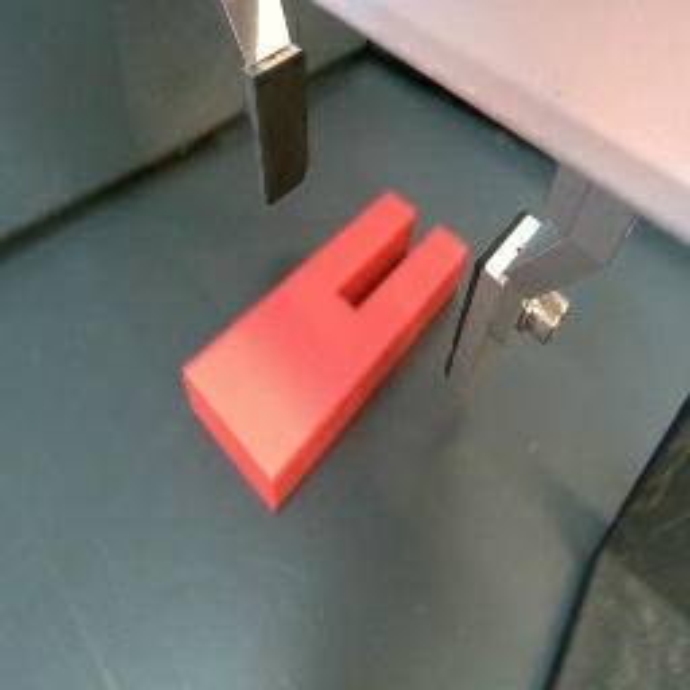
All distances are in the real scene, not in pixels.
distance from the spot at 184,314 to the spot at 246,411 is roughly 5.4 cm
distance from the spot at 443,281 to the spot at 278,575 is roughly 9.2 cm
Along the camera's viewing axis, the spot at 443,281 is 15.2 cm out.
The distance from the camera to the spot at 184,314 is 15.7 cm.
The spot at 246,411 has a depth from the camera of 11.9 cm.
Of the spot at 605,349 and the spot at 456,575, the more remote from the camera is the spot at 605,349.
